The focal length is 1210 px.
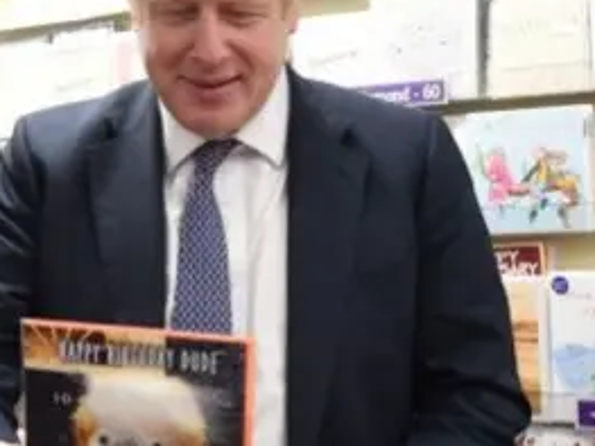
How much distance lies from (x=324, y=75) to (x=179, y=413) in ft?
4.91

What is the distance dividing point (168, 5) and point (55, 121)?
0.73 feet

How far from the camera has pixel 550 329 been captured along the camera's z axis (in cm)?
224

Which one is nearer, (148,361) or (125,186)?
(148,361)

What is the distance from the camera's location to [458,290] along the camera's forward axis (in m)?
1.30

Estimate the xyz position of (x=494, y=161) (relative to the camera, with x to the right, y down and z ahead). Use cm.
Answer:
(37, -11, 228)

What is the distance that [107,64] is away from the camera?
8.97ft

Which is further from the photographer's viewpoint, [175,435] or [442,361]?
[442,361]

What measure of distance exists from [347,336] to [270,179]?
0.66ft

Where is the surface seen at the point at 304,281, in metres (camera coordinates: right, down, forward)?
(0.01, 0.06, 1.25)

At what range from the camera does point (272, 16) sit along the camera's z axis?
4.27 ft

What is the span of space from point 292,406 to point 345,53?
4.45 ft

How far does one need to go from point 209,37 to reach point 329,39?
124 cm

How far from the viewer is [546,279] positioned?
88.7 inches

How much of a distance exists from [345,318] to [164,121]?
0.32 metres

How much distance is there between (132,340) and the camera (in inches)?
42.2

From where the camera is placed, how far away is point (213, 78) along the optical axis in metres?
1.29

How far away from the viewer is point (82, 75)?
2.77 metres

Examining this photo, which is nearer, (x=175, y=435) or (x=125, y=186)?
(x=175, y=435)

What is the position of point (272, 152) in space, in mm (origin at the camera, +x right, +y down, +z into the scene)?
(-28, -77, 1325)

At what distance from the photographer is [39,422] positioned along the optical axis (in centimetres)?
111
